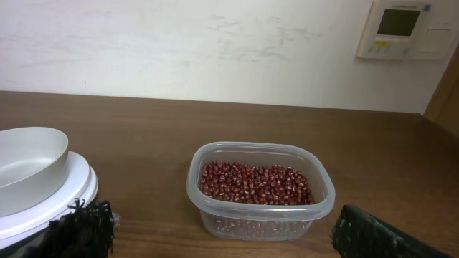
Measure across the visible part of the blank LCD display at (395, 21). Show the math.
Actual span ≈ 8.0 cm
Edges: (381, 21), (415, 23)
Span in pixels = sqrt((415 - 381)^2 + (23 - 21)^2) = 34 px
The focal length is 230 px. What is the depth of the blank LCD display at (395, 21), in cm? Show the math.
Depth = focal length * actual span / span in pixels = 230 * 8.0 / 34 = 54.1 cm
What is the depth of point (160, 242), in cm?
26.5
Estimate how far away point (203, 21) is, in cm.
53.2
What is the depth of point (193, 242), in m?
0.267
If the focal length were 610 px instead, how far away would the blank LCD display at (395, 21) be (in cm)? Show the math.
Depth = focal length * actual span / span in pixels = 610 * 8.0 / 34 = 143.5 cm
